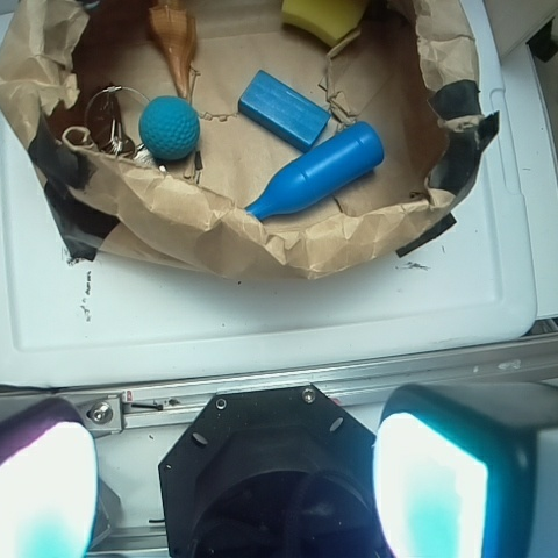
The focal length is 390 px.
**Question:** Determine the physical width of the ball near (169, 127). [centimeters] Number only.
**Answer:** 4

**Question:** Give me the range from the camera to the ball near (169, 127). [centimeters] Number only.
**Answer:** 26

